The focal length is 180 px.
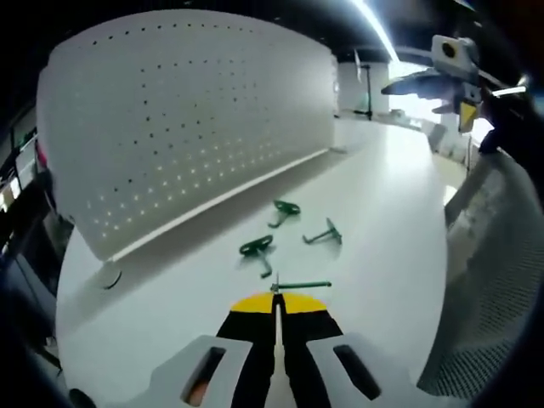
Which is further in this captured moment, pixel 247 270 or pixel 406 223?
pixel 406 223

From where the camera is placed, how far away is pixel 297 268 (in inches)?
7.59

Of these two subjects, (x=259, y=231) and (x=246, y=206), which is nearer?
(x=259, y=231)

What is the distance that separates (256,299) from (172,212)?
0.774 feet

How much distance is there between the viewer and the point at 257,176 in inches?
15.01

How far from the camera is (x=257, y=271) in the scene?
7.57 inches

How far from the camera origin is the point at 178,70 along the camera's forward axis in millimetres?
181

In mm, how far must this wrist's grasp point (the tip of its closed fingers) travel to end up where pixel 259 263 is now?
80

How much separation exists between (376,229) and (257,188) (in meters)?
0.237

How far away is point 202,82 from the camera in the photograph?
0.217 metres

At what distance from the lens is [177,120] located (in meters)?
0.217

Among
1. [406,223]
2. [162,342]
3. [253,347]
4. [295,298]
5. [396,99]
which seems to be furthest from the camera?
[396,99]

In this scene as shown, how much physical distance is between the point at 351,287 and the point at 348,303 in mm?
19

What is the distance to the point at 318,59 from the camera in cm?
38.2

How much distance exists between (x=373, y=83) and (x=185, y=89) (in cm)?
556.3

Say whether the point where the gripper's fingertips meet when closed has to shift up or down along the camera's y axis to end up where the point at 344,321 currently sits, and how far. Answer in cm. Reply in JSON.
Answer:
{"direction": "down", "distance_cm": 5.3}

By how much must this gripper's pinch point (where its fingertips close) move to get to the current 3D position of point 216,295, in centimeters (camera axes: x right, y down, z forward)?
(-5.8, 4.1, 4.2)

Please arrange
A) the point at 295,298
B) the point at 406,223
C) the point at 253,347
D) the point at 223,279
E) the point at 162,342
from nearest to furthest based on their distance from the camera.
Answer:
1. the point at 253,347
2. the point at 295,298
3. the point at 162,342
4. the point at 223,279
5. the point at 406,223

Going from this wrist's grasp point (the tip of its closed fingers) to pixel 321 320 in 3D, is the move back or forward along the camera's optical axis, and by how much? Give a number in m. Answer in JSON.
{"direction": "back", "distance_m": 0.058}

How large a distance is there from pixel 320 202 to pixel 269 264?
0.497 ft

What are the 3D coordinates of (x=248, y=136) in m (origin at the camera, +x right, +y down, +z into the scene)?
(-0.050, -0.137, 0.327)

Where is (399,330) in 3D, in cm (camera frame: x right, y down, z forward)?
(11.6, 11.4, 10.9)

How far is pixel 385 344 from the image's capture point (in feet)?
0.333

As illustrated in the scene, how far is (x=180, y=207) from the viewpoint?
0.272 meters

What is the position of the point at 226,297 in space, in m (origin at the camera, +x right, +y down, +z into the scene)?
(-0.049, 0.091, 0.164)

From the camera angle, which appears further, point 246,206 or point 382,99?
point 382,99

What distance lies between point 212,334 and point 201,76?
337 millimetres
